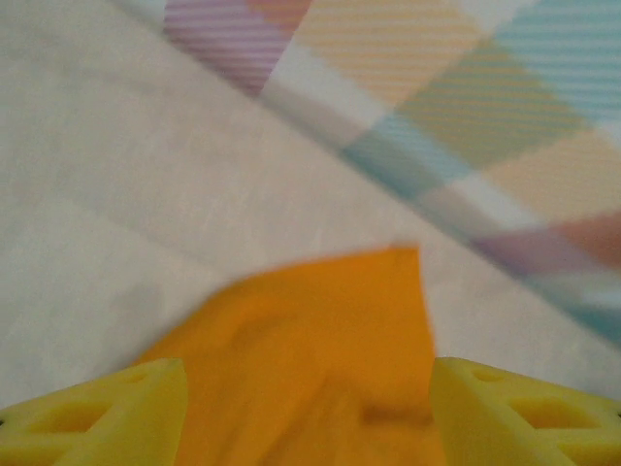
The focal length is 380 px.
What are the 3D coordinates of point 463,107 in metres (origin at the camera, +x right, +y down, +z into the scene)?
(0.105, -0.085, 0.252)

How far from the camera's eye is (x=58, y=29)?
0.272 m

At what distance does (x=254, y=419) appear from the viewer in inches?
11.04

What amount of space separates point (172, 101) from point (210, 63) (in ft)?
0.158

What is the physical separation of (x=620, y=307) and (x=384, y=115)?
0.346 meters

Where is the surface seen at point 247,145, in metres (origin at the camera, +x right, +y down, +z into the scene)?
(-0.047, -0.074, 0.315)

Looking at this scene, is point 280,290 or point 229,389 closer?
point 229,389

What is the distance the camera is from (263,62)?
288 millimetres

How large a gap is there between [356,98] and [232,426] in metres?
0.257

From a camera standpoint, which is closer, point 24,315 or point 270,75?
point 24,315

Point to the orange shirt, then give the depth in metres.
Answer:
(320, 340), 0.310 metres

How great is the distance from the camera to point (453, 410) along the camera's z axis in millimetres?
82

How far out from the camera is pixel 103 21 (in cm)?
28.5

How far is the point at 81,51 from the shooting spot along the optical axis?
0.903 feet

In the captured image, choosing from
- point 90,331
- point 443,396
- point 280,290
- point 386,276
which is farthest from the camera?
point 386,276

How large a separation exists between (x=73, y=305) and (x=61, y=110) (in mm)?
136

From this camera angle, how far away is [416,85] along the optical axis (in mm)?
252

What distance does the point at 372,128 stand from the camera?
307 mm
